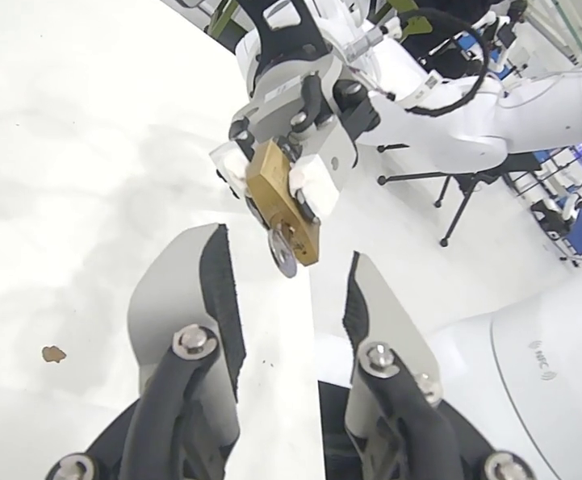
The z-distance from the camera to the padlock seen at <273, 189> is 13.9 cm.
The depth of the surface at <31, 292> is 26.5 cm.
In the real scene, the padlock seen at <273, 189> and the silver key seen at <282, 254> are separated by 2.6 cm, point to point.
The surface at <264, 90> and the surface at <60, 261> are 19.8 cm apart.
With the silver key seen at <282, 254> set to zero depth, the surface at <70, 374> sits at 10.2 cm.
